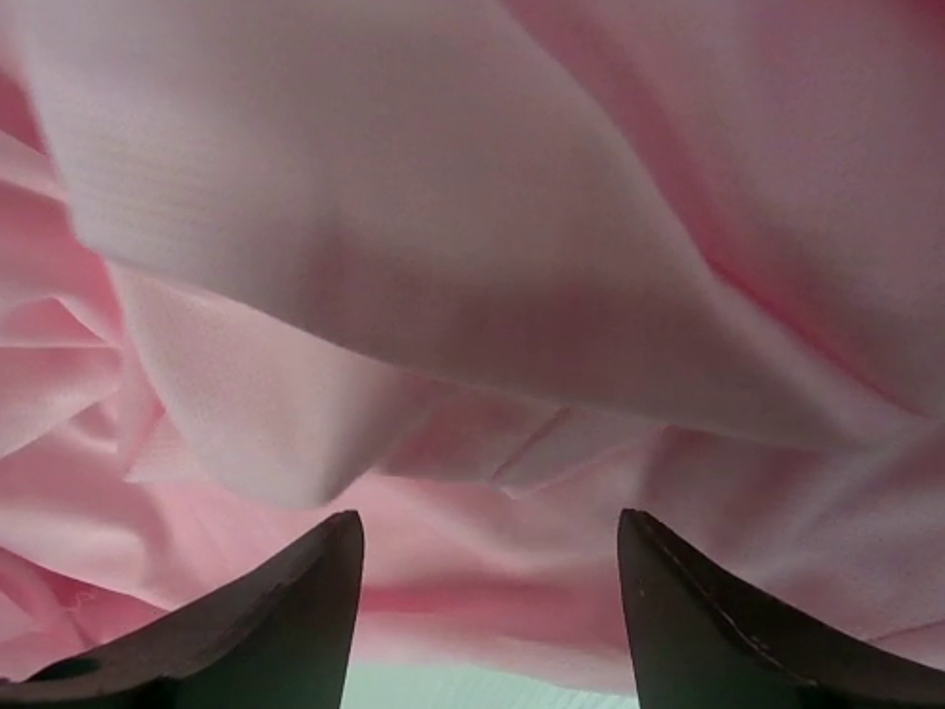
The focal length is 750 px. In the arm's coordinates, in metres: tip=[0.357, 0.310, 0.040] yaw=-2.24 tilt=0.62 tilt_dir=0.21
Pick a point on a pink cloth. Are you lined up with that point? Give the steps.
Pink cloth: at (341, 302)
Going straight down, the gripper lands at: (517, 496)
Error right in the image: about -0.006 m
Error up in the image: about 0.055 m
Image right, in the arm's axes = (cos(yaw), sin(yaw)) = (cos(-2.24), sin(-2.24)) = (-0.620, -0.784)
Image up, in the arm's axes = (-sin(yaw), cos(yaw)) = (0.784, -0.620)
Move = error right * image right + error up * image up = -0.006 * (-0.620, -0.784) + 0.055 * (0.784, -0.620) = (0.047, -0.029) m
New position = tip + move = (0.357, 0.310) + (0.047, -0.029) = (0.404, 0.281) m
Distance to move = sqrt(0.047^2 + (-0.029)^2) = 0.055 m
Lined up (within 0.02 m)? 0.055 >= 0.02, so no
